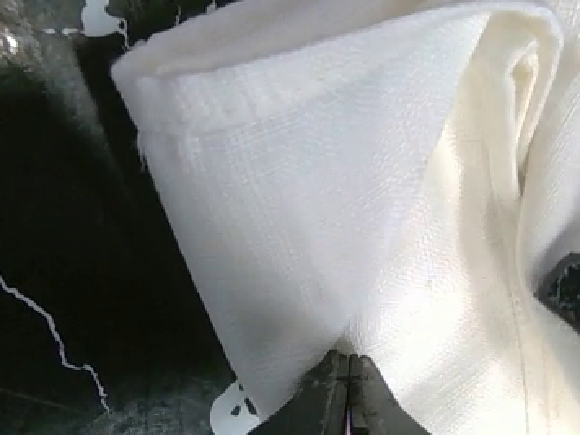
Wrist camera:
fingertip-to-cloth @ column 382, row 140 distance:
56mm
